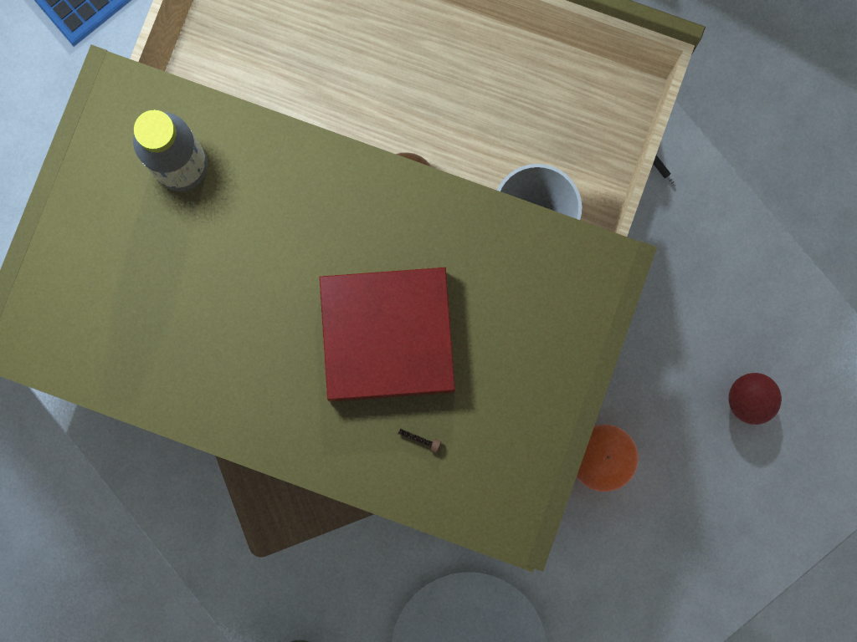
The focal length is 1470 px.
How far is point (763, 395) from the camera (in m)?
1.57
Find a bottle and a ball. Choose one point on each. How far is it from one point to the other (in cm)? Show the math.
Bottle: pixel (169, 150), depth: about 113.3 cm
Ball: pixel (755, 399), depth: about 157.2 cm
Gap in the image plane: about 59.1 cm
Depth gap = 157.2 - 113.3 = 43.9 cm
Distance = sqrt(gap in the image plane^2 + depth gap^2) = sqrt(59.1^2 + 43.9^2) = 73.6 cm
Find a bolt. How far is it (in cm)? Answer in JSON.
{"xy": [421, 440], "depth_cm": 120.2}
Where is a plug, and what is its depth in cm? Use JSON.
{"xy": [663, 170], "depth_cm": 164.9}
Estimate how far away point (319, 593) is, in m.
1.60
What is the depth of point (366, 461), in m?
1.21
